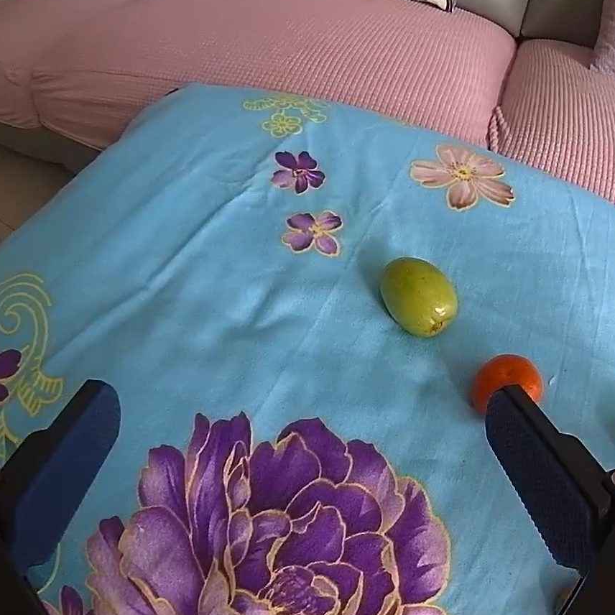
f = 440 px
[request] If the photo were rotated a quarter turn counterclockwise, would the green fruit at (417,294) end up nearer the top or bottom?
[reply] top
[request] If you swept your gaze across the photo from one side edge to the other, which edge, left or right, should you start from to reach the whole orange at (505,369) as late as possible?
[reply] left
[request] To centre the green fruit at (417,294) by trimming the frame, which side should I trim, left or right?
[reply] left
